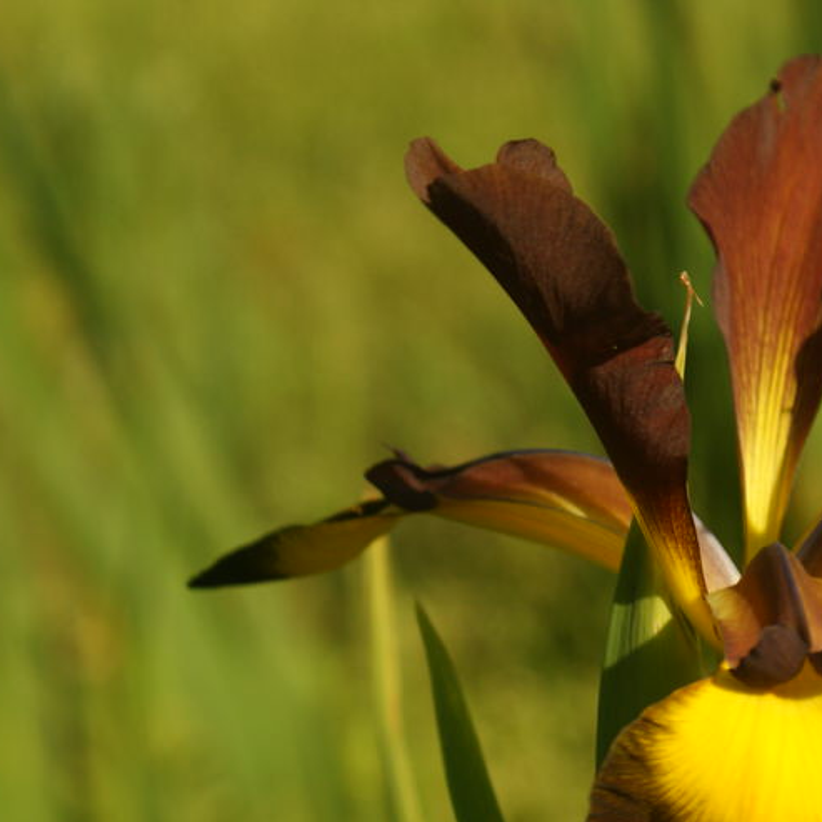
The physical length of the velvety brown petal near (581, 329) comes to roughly 5.9 cm.
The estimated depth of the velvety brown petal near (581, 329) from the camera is 26.2 cm.
